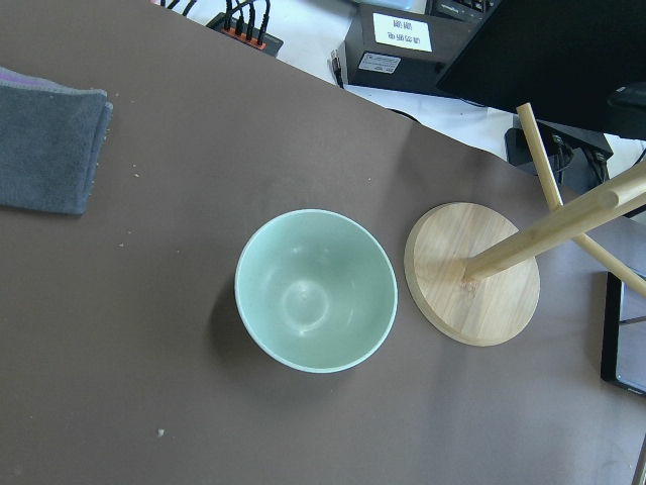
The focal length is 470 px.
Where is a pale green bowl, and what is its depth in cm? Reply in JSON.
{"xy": [317, 285], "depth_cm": 42.1}
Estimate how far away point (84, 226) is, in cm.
39.7
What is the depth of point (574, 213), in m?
0.336
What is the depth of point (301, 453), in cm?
38.1
